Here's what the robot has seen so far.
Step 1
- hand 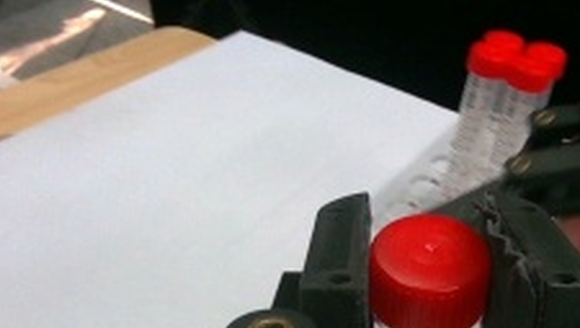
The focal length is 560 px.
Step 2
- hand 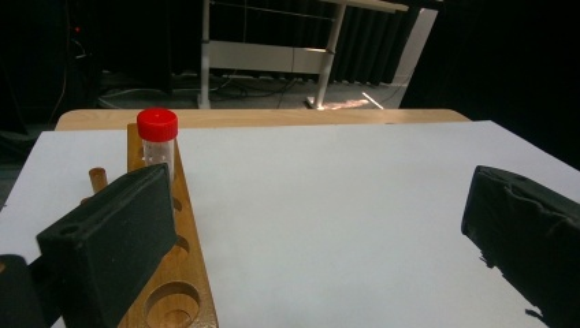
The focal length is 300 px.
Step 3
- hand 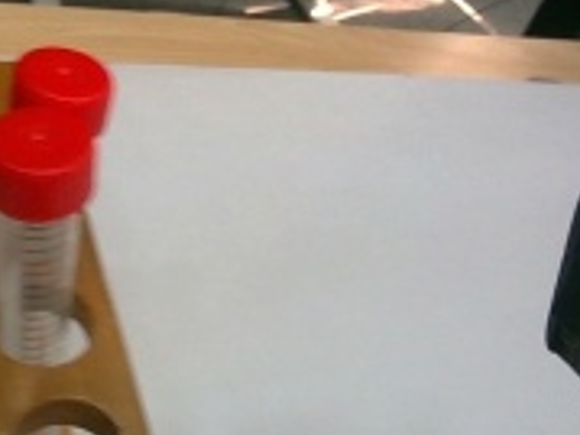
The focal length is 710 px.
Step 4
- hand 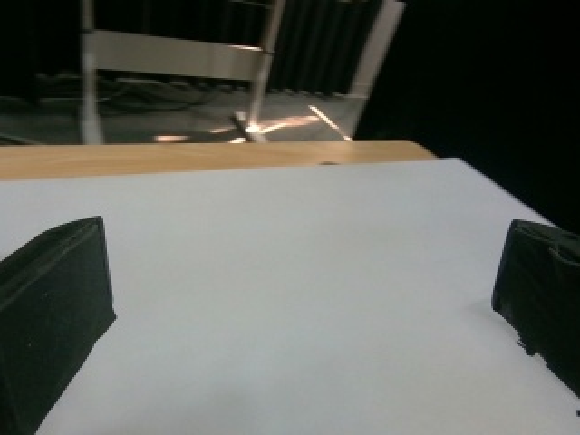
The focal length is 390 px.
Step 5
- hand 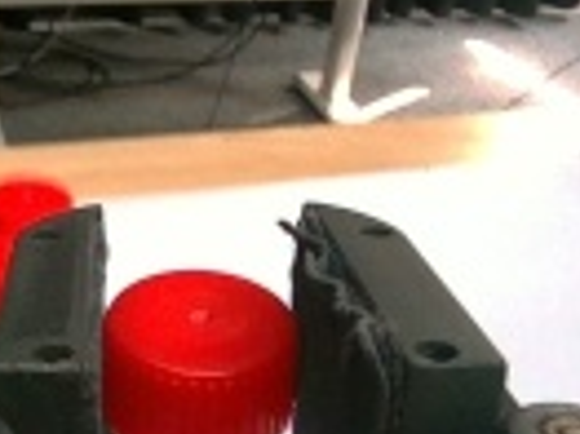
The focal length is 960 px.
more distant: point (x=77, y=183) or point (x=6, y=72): Point (x=6, y=72)
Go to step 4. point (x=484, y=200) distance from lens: 23.1 inches
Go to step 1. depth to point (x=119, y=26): 80.9 inches
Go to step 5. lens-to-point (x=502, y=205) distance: 20.6 inches
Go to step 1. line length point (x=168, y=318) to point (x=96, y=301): 1.6 inches
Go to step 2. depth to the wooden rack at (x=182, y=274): 5.5 inches
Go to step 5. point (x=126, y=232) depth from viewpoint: 17.5 inches
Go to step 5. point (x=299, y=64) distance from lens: 89.9 inches
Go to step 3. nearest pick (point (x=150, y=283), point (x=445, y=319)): Point (x=150, y=283)
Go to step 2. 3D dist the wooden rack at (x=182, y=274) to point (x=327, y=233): 7.1 inches
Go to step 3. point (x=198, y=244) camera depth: 11.9 inches
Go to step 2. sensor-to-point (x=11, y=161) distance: 44.3 inches
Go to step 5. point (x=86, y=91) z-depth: 78.8 inches
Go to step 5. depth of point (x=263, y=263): 17.4 inches
